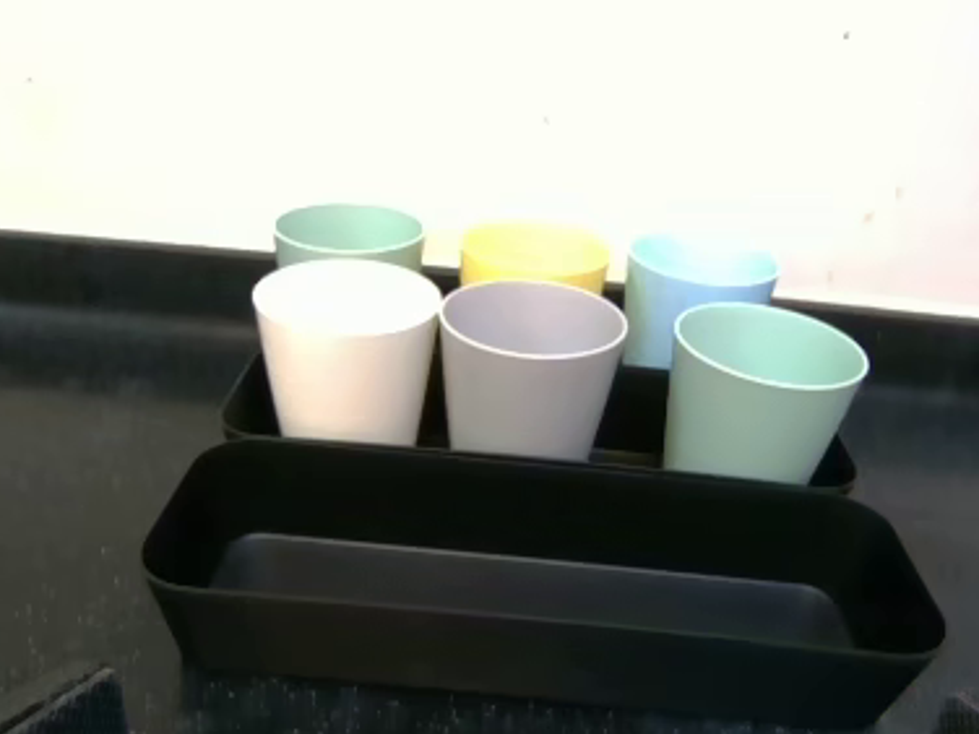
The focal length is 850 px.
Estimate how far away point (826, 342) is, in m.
0.346
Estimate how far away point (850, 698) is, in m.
0.271
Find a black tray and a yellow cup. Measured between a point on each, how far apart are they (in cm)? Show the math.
Black tray: at (371, 563), depth ≈ 33.9 cm
Yellow cup: at (527, 238), depth ≈ 43.3 cm
Difference in the image plane ≈ 17.1 cm
Depth difference = 43.3 − 33.9 = 9.4 cm
Total distance = √(difference in the image plane² + depth difference²) = √(17.1² + 9.4²) = 19.5 cm
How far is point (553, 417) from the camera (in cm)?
33.6
